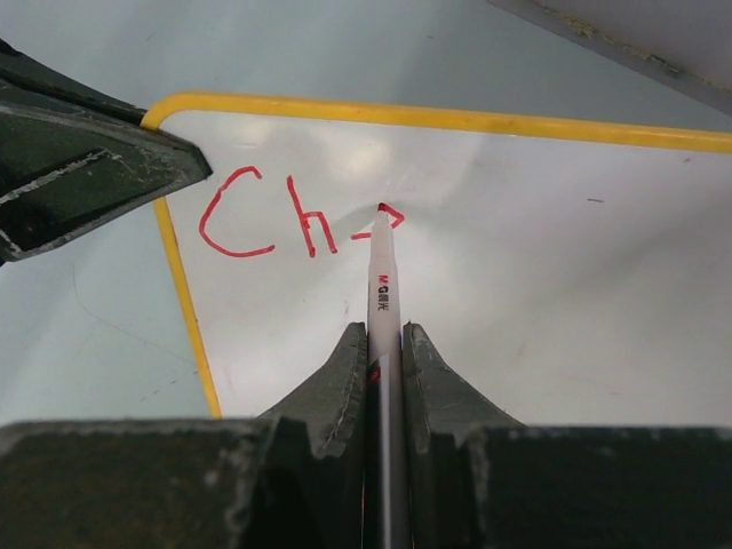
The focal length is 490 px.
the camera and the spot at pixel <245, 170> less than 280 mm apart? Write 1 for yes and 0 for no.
1

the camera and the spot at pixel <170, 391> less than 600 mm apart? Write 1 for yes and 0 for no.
1

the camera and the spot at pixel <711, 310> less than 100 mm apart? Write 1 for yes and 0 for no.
0

